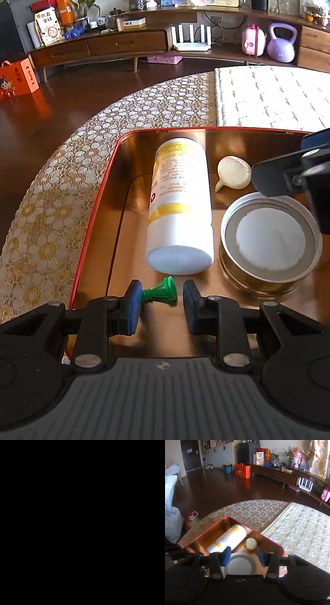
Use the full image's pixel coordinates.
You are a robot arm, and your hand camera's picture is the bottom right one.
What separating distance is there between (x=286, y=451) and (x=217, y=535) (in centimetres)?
205.9

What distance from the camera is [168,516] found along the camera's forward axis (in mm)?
614

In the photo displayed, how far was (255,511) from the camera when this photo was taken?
382 mm

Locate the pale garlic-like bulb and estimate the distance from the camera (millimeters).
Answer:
[251,543], 232 millimeters

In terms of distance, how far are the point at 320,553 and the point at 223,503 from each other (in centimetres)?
133.7

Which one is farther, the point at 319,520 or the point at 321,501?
the point at 321,501

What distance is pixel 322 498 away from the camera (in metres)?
1.122

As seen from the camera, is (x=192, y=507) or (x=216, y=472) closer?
(x=192, y=507)

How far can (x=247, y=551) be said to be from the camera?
9.61 inches

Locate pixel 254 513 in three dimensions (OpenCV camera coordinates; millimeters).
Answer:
(26, -37, 374)

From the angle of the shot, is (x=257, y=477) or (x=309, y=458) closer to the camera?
(x=309, y=458)

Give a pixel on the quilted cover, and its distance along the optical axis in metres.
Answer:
(303,531), 0.296 metres

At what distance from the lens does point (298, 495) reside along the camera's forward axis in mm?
1542

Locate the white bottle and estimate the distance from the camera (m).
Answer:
(227,540), 0.217 m

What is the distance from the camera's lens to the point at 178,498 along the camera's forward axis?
1659mm

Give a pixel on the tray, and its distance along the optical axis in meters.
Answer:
(271, 542), 0.200 meters

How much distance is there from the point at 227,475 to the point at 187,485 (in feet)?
3.931

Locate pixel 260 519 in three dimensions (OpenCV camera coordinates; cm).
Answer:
(4.8, -1.3, 34.9)

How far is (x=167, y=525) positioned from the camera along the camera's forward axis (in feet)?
1.950

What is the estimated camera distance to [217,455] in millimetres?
2683

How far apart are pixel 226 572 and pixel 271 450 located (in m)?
2.353
